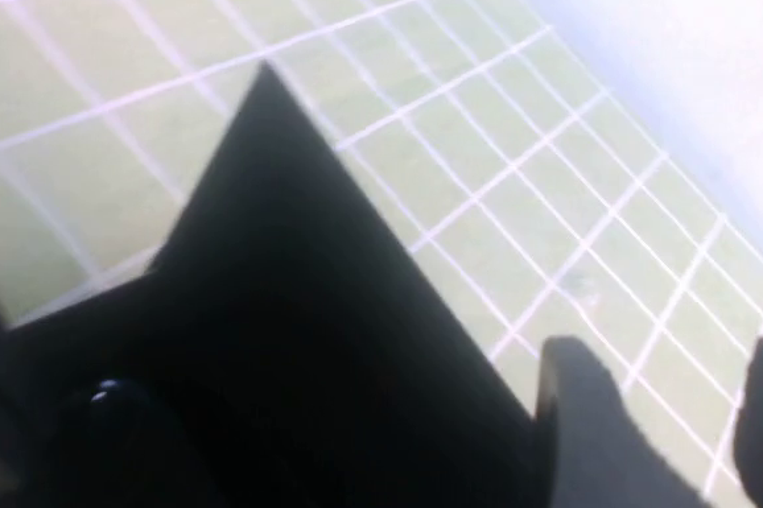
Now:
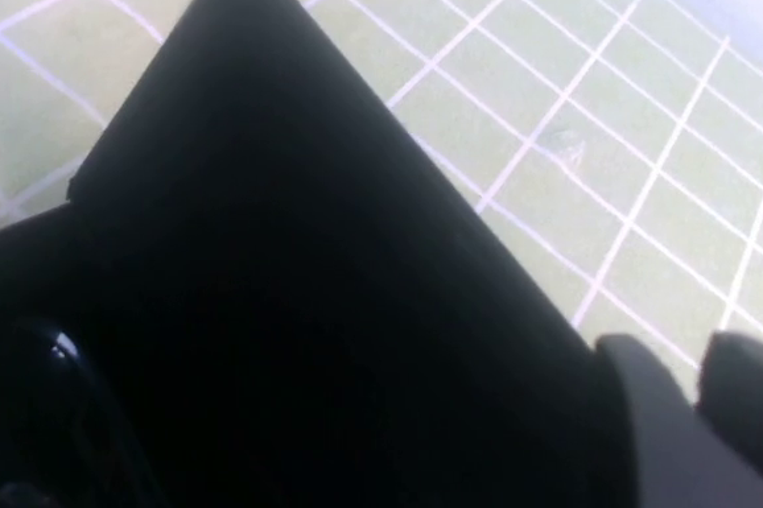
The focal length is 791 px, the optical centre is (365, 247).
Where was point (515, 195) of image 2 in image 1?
[538, 332]
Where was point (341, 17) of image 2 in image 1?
[400, 143]
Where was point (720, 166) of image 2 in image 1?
[714, 333]
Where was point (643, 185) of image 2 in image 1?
[648, 340]
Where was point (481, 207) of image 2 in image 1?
[507, 338]
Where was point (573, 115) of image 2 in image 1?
[592, 265]
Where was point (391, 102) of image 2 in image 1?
[436, 229]
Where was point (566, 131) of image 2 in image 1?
[585, 278]
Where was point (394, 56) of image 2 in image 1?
[442, 185]
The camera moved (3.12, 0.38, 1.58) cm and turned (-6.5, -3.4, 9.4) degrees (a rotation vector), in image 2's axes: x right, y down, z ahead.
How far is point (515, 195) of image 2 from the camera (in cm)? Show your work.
Same point in image 1: (538, 332)
Lens distortion: small
Without the rotation = (538, 332) rotated by (6.5, 3.4, -9.4) degrees = (591, 209)
Disparity in x = 591 - 515 = 76 px
Pixels from centre = 591 - 365 = 226 px
Depth = (focal length * move right - pixels from centre * move ahead) / disparity = (791 * 3.12 - 226 * 1.58) / 76 = (2467.92 - 357.08) / 76 = 2110.84 / 76 = 27.8 cm
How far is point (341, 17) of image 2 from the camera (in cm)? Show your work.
Same point in image 1: (400, 143)
Lens distortion: small
Without the rotation = (400, 143) rotated by (6.5, 3.4, -9.4) degrees = (423, 41)
Disparity in x = 423 - 341 = 82 px
Pixels from centre = 423 - 365 = 58 px
Depth = (focal length * move right - pixels from centre * move ahead) / disparity = (791 * 3.12 - 58 * 1.58) / 82 = (2467.92 - 91.64) / 82 = 2376.28 / 82 = 29.0 cm
